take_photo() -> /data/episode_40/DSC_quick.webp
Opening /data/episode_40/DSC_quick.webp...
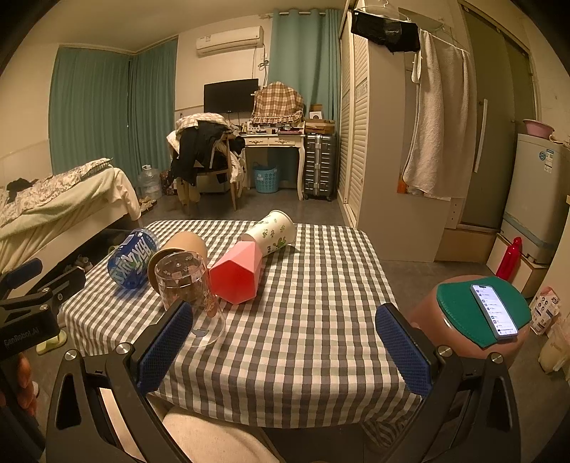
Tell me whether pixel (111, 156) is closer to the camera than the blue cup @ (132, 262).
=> No
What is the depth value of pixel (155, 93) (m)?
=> 2.32 metres
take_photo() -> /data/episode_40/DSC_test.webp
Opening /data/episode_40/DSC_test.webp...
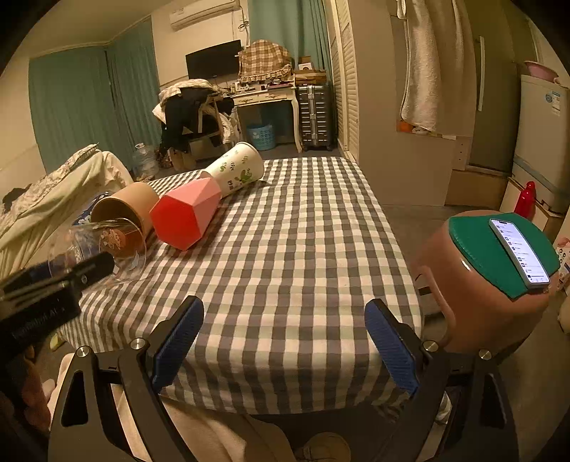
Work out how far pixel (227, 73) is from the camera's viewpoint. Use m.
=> 1.93 metres
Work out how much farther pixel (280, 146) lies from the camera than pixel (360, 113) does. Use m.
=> 1.48 metres
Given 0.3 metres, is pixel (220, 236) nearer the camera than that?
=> Yes
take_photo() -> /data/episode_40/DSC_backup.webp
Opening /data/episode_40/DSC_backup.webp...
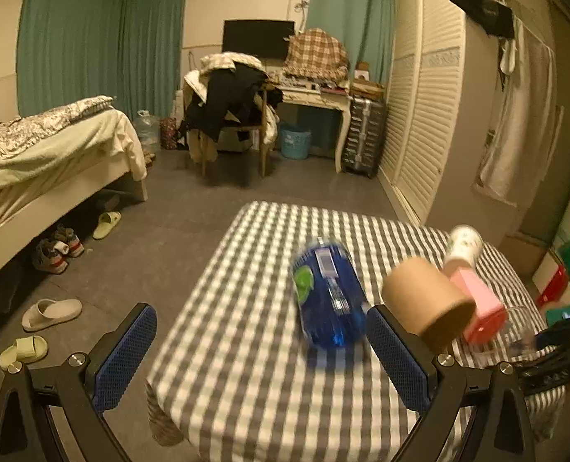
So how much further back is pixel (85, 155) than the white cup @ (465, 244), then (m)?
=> 0.52 metres
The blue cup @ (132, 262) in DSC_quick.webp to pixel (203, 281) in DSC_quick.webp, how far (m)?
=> 0.17 metres
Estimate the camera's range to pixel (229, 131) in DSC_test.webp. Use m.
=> 1.64 metres
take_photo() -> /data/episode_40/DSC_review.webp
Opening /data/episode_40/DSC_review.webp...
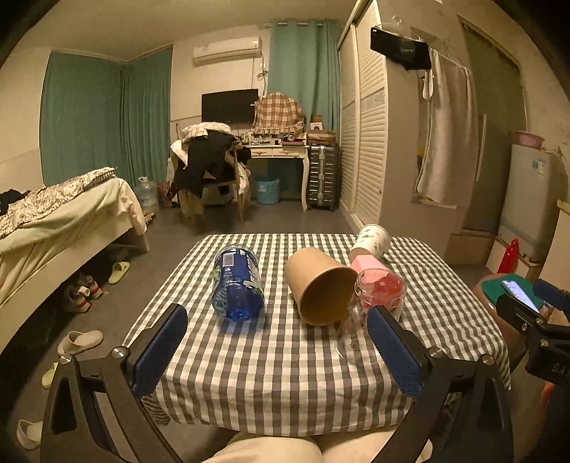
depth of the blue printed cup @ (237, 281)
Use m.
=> 0.25 metres
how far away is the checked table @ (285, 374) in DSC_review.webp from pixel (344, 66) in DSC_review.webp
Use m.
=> 2.65 metres
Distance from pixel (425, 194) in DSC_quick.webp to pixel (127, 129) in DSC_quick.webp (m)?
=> 3.92 metres
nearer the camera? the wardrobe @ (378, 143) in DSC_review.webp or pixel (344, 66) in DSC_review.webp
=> The wardrobe @ (378, 143) in DSC_review.webp
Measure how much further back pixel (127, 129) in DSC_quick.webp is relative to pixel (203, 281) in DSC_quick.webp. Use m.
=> 2.29 metres
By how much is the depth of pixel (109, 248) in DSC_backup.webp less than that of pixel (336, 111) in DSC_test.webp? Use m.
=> 0.91 metres
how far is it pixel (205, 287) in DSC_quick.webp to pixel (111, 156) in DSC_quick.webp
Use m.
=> 3.51 metres
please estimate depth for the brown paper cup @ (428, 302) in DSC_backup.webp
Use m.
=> 0.20 metres
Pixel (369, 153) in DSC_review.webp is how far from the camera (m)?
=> 1.40 metres
